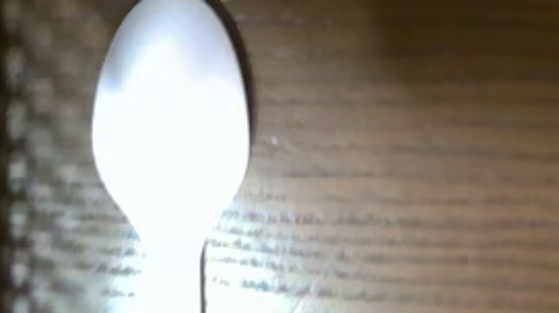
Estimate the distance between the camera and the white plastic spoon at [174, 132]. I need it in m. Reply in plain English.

Depth: 0.145m.

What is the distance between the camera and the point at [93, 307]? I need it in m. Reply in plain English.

About 0.159m from the camera.

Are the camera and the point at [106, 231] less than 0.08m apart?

Nope.

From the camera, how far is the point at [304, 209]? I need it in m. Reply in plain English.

I'd estimate 0.151m.

